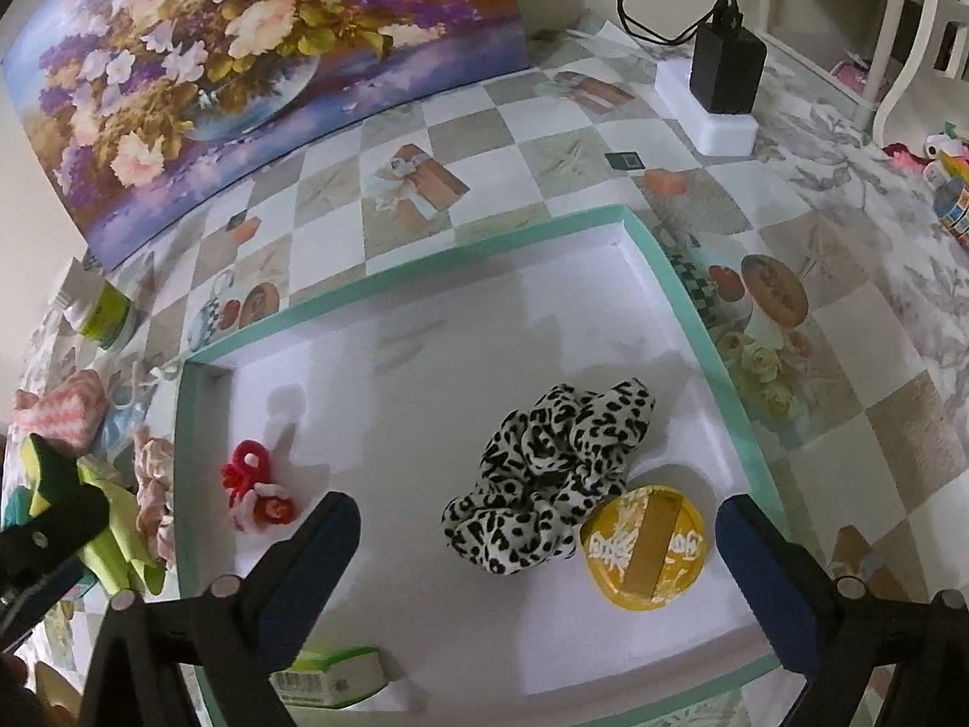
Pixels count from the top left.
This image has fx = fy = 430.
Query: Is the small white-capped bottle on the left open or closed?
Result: Closed, with its cap on
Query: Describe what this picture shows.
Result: A gripper is held over a white tray with a green rim containing a spotted scrunchie, a round yellow item, a small red and pink item and a green and white box, on a table with a checked, patterned covering.
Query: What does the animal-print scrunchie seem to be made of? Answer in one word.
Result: Fabric
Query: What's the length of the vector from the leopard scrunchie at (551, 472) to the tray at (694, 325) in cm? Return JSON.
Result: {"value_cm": 9.1}
